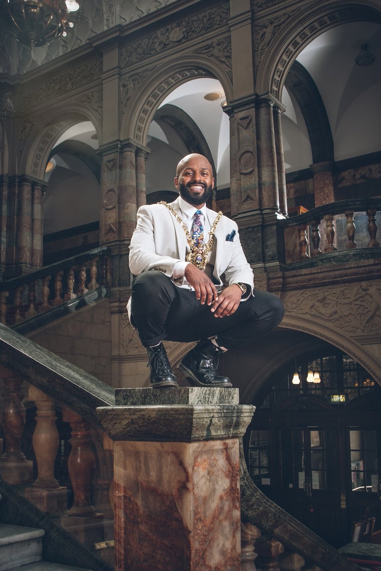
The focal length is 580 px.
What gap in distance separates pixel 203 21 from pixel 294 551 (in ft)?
29.3

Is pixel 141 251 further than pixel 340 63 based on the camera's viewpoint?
No

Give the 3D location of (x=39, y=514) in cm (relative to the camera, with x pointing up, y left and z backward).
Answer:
(-108, 72, -268)

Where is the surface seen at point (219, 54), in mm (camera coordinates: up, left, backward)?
(3709, -464, -9382)

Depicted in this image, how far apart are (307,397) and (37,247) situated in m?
6.15

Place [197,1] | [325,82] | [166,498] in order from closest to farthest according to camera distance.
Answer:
[166,498] → [197,1] → [325,82]

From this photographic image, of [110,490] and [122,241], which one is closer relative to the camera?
[110,490]

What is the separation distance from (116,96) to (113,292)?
12.0 ft

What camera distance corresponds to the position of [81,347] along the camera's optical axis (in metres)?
8.92

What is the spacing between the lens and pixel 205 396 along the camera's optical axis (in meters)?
2.15

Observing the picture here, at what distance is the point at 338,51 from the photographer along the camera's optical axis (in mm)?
10895

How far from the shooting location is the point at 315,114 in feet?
39.9

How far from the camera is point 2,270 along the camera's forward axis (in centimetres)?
1152

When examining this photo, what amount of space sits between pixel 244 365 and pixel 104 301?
270 centimetres

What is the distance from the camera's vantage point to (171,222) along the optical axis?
2.41 metres

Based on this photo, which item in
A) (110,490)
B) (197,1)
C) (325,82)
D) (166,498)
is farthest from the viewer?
(325,82)

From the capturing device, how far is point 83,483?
2694 millimetres

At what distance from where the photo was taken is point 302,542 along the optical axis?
268 centimetres

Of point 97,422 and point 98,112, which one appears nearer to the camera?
point 97,422

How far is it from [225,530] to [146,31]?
989 cm

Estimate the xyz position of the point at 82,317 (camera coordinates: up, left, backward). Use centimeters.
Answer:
(-51, 169, -900)

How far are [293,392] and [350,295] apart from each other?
3626mm

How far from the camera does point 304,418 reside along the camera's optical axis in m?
10.3
